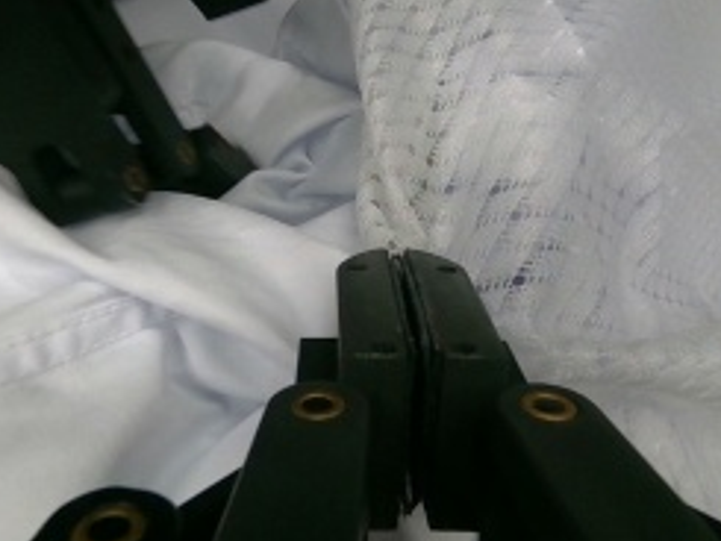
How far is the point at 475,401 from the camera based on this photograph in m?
0.075

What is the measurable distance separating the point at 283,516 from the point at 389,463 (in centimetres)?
2.5

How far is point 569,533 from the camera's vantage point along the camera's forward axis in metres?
0.055

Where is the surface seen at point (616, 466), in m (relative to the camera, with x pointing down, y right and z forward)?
(0.018, 0.024, 0.061)

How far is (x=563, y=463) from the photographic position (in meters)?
0.061

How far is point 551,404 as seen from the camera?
0.070m

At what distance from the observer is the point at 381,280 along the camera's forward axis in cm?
9.3

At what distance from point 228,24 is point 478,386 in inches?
9.13

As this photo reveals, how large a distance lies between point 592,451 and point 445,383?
0.059 ft

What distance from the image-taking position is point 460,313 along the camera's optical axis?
3.28 inches

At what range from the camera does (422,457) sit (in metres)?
0.080

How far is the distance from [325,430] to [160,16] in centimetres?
24.8

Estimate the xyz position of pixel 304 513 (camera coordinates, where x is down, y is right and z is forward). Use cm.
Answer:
(2.1, -0.5, 5.4)

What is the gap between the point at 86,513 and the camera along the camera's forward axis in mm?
56

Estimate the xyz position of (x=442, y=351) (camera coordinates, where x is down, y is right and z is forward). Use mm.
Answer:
(9, 10, 75)

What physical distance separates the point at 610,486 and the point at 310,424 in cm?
2.9

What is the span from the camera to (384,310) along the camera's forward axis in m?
0.085
